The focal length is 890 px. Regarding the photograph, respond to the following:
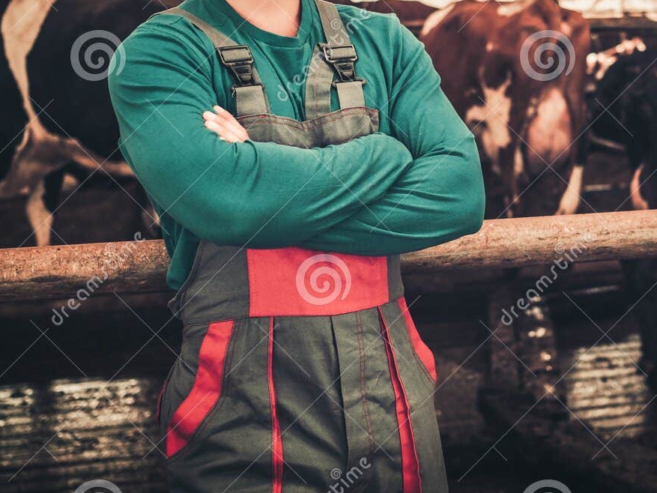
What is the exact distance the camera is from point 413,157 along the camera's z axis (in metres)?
1.44

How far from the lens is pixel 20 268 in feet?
5.45

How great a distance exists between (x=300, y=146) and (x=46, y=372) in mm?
3588

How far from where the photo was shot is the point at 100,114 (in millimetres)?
4837

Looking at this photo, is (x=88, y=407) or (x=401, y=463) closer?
(x=401, y=463)

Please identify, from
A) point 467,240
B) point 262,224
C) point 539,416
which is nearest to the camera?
point 262,224

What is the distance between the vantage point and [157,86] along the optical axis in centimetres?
131

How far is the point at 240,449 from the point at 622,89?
3.61 m

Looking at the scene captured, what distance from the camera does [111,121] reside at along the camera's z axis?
15.8 feet

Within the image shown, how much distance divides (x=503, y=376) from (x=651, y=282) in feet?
3.62

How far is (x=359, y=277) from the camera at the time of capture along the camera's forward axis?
1380mm

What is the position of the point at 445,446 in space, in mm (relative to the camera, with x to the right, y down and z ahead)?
(430, 731, 3286)

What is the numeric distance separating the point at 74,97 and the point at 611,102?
281cm

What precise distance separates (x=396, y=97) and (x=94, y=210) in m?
5.95

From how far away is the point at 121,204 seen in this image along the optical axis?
6.88m

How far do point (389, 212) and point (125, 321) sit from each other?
171 inches

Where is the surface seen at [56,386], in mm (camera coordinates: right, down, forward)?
(-1260, 647, 4418)

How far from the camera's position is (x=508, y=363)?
12.6ft

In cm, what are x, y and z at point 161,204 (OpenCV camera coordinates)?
(-24, -6, 135)

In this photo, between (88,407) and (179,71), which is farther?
(88,407)

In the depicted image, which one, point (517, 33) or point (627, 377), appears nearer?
point (627, 377)

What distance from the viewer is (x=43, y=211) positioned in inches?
195

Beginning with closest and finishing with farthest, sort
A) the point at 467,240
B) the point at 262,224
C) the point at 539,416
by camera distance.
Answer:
1. the point at 262,224
2. the point at 467,240
3. the point at 539,416
